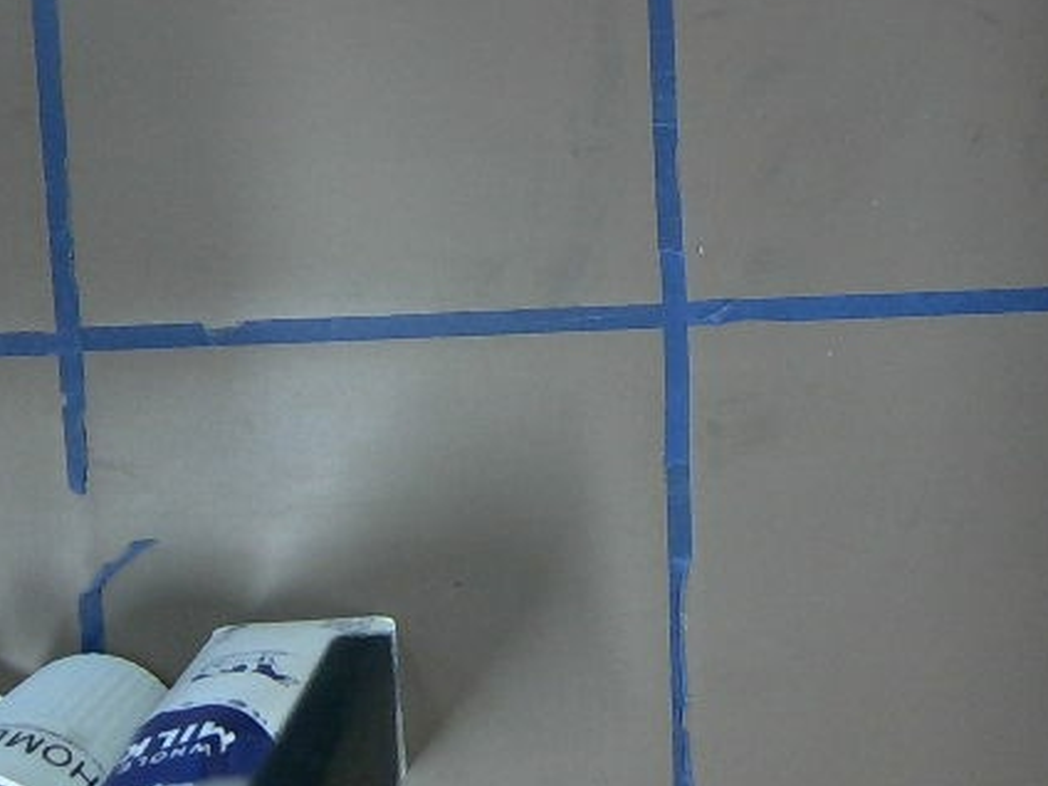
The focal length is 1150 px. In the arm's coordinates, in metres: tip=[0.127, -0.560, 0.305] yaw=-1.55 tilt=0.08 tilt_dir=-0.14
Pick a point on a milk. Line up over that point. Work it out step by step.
Milk: at (228, 735)
Spot straight below the gripper: (675, 359)
Error right in the picture ≈ -0.153 m
Error up in the picture ≈ -0.111 m
Picture right, in the arm's axes = (cos(yaw), sin(yaw)) = (cos(-1.55), sin(-1.55)) = (0.021, -1.000)
Picture up, in the arm's axes = (-sin(yaw), cos(yaw)) = (1.000, 0.021)
Move = error right × picture right + error up × picture up = -0.153 × (0.021, -1.000) + (-0.111) × (1.000, 0.021) = (-0.114, 0.151) m
Goal = tip + move = (0.127, -0.560) + (-0.114, 0.151) = (0.013, -0.409) m
Distance to move = √((-0.114)² + 0.151²) = 0.189 m
Lined up already (within 0.02 m)? 0.189 ≥ 0.02, so no
